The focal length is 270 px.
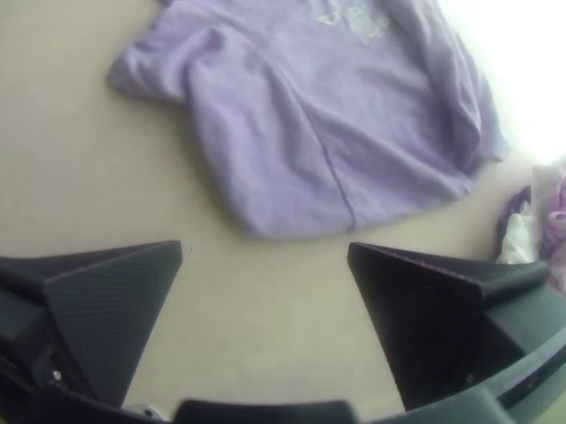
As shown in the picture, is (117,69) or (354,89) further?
(354,89)

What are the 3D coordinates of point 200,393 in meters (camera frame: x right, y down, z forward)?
(-0.064, 0.154, 0.180)

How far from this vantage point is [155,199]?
6.61 inches

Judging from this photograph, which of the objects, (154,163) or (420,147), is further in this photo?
(420,147)

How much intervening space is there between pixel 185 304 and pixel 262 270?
0.061 metres

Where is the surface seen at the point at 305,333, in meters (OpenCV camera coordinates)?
(0.018, 0.096, 0.198)

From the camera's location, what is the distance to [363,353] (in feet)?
0.697

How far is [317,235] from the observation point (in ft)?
0.644

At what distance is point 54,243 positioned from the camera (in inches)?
5.86

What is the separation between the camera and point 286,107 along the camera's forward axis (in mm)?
170

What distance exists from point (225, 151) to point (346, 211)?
100 mm

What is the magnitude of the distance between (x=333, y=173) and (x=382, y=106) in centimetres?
8.1

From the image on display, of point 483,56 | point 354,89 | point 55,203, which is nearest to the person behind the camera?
point 55,203

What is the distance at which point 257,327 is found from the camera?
188mm

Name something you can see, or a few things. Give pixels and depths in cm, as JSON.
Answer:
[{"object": "shirt", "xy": [330, 134], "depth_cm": 18.5}]

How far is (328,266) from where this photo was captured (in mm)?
199

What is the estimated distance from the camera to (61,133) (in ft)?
0.479

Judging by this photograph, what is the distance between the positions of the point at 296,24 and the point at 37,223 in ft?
0.875
